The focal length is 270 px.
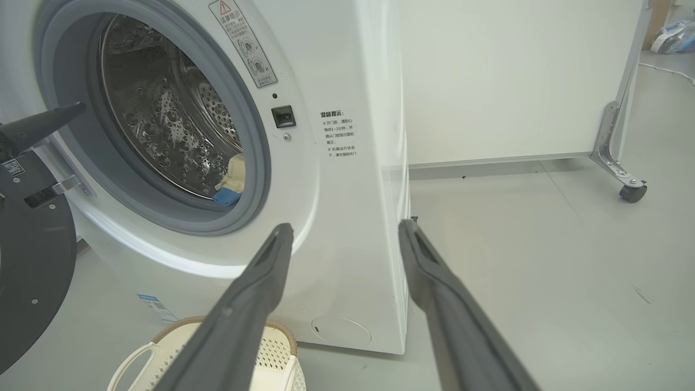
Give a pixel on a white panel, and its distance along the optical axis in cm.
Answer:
[488, 82], 78.9 cm

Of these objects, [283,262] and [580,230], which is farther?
[580,230]

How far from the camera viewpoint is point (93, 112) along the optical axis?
38.9 centimetres

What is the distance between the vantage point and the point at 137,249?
475mm

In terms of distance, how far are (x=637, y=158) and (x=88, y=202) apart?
1.513 meters

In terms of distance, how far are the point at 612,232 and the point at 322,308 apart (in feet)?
2.441

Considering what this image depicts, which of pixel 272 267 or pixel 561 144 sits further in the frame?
pixel 561 144

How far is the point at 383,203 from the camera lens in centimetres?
29.1

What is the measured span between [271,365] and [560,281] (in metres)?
0.632

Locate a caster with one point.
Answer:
(632,192)

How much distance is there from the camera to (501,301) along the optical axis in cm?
55.4

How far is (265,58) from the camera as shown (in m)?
0.247

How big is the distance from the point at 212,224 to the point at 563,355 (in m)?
0.637

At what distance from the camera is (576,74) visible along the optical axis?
2.420 ft

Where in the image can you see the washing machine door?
(27, 282)

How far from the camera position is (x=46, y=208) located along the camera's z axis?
0.385m

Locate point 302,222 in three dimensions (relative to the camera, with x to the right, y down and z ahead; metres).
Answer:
(-0.056, 0.039, 0.357)

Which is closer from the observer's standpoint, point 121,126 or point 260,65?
point 260,65

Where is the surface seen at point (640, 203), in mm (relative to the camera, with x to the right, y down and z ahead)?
(825, 27, 703)
